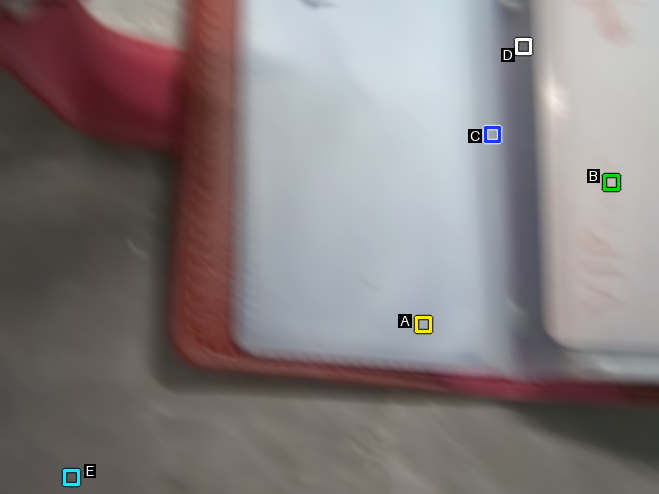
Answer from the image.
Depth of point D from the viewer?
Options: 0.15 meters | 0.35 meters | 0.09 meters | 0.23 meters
0.15 meters
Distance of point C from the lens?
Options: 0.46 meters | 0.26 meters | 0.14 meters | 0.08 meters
0.14 meters
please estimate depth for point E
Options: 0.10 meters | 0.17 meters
0.10 meters
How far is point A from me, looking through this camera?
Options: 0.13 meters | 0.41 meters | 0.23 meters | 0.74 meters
0.13 meters
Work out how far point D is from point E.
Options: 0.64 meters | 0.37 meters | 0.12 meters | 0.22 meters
0.12 meters
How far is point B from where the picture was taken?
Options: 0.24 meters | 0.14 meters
0.14 meters
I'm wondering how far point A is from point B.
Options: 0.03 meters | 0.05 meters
0.05 meters
